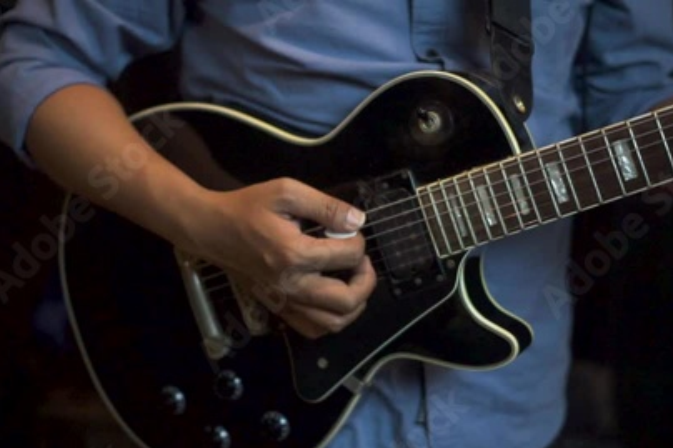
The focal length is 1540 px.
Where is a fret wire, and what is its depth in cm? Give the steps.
Location: (452, 215)
Edge pixels: (442, 180), (462, 248)
Size in pixels = sqrt((462 - 442)^2 + (248 - 180)^2) = 71 px
True size ≈ 5.5 cm
Distance = focal length * true size / size in pixels = 1540 * 5.5 / 71 = 119.3 cm
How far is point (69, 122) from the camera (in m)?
1.216
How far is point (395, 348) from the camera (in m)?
1.235
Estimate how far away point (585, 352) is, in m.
1.447
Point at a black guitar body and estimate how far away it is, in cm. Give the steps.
Location: (280, 362)
Edge pixels: (104, 395), (520, 139)
Size in pixels = sqrt((520 - 104)^2 + (395 - 139)^2) = 488 px
True size ≈ 39.6 cm
Distance = focal length * true size / size in pixels = 1540 * 39.6 / 488 = 125.0 cm
